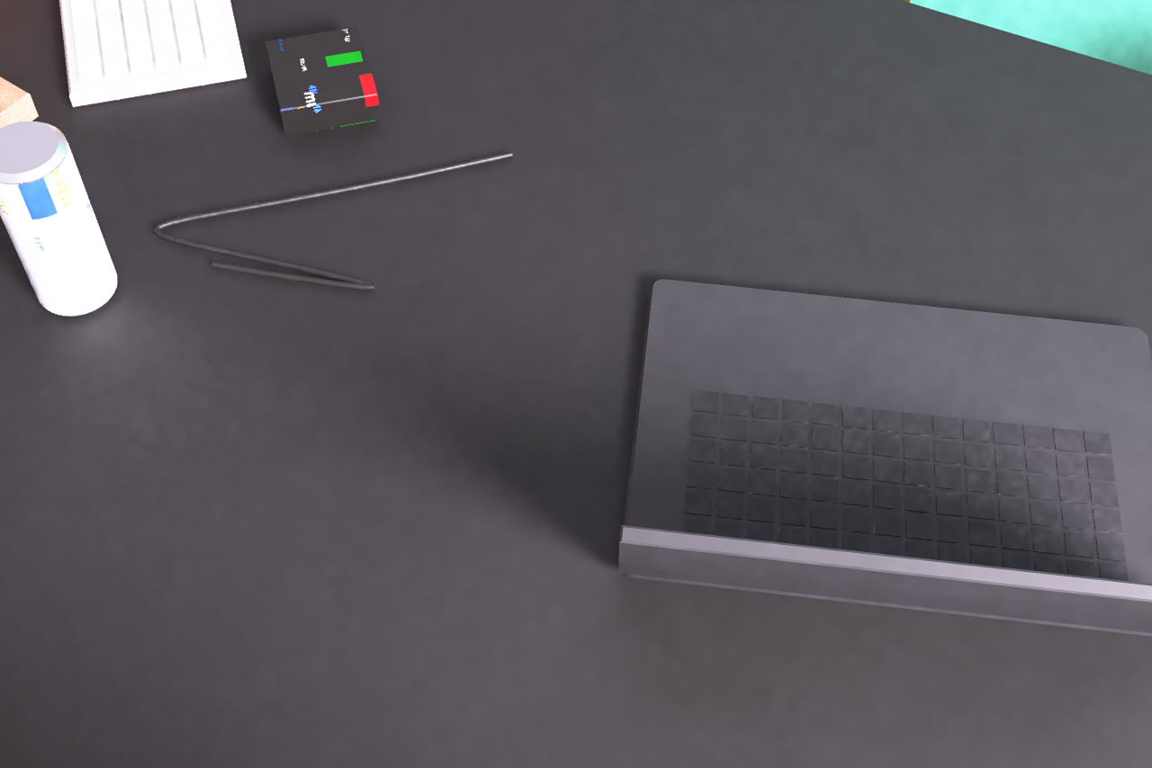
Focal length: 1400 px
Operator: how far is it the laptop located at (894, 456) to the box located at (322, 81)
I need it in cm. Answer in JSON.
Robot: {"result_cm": 50.1}
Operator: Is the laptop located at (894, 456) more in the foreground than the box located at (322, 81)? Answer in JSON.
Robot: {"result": true}
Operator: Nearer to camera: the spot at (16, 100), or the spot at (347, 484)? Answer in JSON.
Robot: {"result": "spot at (347, 484)"}
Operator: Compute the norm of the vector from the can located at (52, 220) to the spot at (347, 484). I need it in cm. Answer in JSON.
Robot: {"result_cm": 24.4}
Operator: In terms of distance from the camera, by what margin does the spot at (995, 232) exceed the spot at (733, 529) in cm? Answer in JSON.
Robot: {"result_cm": 16.4}
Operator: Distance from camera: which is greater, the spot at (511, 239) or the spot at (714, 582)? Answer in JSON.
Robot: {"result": "spot at (511, 239)"}
